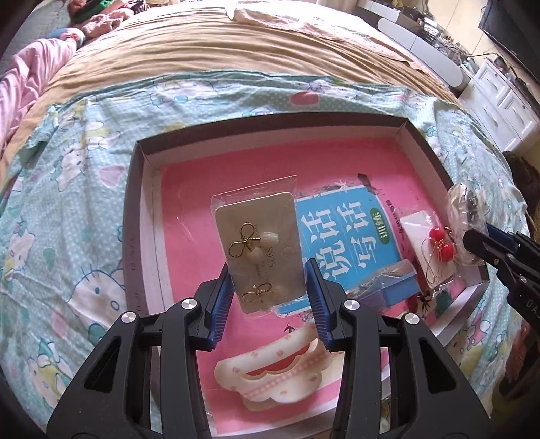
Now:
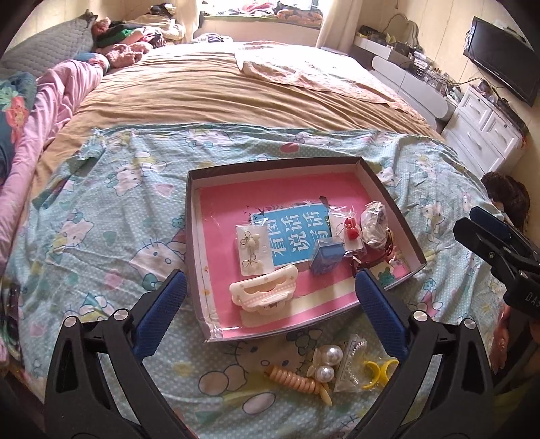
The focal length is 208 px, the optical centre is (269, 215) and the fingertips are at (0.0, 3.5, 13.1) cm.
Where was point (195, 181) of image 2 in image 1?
[153, 156]
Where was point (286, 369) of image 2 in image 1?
out of view
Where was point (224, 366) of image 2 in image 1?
out of view
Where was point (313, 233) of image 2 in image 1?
[354, 243]
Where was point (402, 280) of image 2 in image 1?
[462, 304]
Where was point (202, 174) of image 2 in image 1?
[162, 142]
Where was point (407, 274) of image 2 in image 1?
[464, 291]
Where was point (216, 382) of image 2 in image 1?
out of view
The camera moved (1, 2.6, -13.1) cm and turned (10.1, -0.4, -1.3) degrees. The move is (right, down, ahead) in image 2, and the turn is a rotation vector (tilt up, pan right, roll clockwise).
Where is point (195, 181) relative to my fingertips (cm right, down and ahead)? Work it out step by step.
In image 1: (153, 156)
Lens distortion: too large to triangulate
Estimated depth ~ 29.3 cm
Right of the camera ~ -11.0 cm
Down from the camera ~ -5.1 cm
Offset = (right, down, depth) - fingertips = (-11.0, -5.1, 29.3) - (0.0, 3.5, 13.1) = (-11.0, -8.6, 16.2) cm
Would the fingertips close on that exact spot? no
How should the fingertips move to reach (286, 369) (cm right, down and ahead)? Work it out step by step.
In image 1: out of view, so can't triangulate
Estimated depth ~ 17.7 cm
Right of the camera ~ 1.7 cm
Down from the camera ~ 16.3 cm
Offset = (right, down, depth) - fingertips = (1.7, 16.3, 17.7) - (0.0, 3.5, 13.1) = (1.7, 12.8, 4.6) cm
Would the fingertips close on that exact spot? no
